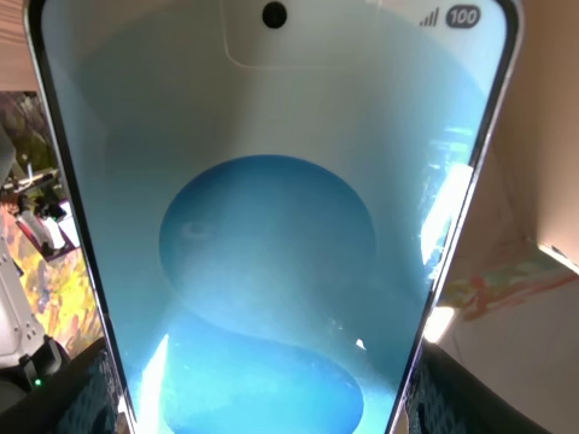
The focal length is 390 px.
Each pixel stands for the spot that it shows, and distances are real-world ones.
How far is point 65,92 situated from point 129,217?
0.074 ft

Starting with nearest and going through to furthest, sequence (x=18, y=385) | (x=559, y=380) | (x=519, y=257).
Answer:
1. (x=18, y=385)
2. (x=519, y=257)
3. (x=559, y=380)

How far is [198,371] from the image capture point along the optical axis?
0.085m

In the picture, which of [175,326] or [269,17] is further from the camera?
[175,326]

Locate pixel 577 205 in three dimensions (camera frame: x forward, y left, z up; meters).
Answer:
(0.704, -0.500, 0.020)

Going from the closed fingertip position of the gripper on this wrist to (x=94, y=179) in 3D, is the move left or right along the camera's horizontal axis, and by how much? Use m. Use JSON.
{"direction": "left", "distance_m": 0.027}

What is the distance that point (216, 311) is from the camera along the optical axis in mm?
79

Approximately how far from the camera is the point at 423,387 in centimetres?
8.1

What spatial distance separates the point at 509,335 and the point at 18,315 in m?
1.231

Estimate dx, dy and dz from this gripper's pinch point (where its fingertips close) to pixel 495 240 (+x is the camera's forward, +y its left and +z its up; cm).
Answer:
(91.8, -52.4, -2.6)

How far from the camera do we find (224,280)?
0.075 meters

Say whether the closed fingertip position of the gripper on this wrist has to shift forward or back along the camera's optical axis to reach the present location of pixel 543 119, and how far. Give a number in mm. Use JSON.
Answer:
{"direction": "forward", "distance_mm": 598}

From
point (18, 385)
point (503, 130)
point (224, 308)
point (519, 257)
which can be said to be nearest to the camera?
point (224, 308)

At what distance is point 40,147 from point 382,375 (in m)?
2.500

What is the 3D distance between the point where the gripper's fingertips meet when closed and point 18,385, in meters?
0.514

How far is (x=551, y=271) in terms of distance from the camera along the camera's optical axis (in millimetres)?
1092

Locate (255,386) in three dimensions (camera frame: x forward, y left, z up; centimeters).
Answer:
(8.9, 0.8, -3.9)

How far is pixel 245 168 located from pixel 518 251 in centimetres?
114.6

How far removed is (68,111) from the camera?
0.060 m

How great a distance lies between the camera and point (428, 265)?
75mm

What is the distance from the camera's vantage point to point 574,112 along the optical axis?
0.606 m

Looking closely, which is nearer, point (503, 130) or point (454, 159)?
point (454, 159)

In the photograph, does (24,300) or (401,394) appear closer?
(401,394)

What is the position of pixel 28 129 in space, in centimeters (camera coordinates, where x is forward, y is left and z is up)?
(201.6, 140.8, 47.1)

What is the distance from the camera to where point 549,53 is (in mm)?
603

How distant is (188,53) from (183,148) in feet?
0.048

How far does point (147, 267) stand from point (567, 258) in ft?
3.135
